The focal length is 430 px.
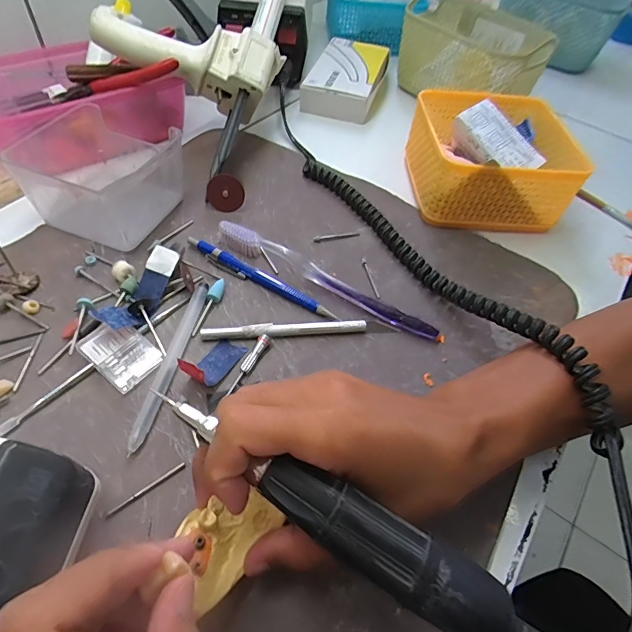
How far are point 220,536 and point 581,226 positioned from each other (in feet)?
1.39

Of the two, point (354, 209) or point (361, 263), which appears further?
point (354, 209)

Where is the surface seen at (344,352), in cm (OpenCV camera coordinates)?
(2.0, 2.5, 29.6)

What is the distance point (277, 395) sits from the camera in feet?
0.66

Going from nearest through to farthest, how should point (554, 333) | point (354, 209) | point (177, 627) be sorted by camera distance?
point (177, 627) < point (554, 333) < point (354, 209)

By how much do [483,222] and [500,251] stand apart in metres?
0.03

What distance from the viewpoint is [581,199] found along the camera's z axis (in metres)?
0.42

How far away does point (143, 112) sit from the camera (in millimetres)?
413

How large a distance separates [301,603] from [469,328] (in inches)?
8.24

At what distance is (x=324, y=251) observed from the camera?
356 millimetres

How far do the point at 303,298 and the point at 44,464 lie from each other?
0.19 metres

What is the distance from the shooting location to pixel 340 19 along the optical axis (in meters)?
0.58

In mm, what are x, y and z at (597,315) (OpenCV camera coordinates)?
(192, -1, 291)

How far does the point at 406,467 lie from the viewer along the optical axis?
18.5 centimetres

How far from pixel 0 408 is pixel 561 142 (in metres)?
0.48

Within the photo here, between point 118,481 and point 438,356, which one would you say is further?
point 438,356

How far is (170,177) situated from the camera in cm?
35.0

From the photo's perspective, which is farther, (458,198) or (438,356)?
(458,198)

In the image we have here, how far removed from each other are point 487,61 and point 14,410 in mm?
512

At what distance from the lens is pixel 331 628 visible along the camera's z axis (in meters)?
0.20

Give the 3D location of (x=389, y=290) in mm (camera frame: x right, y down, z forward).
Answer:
(59, -21, 340)

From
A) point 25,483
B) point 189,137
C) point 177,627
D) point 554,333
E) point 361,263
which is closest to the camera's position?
point 177,627

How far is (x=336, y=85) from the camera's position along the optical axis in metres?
0.48
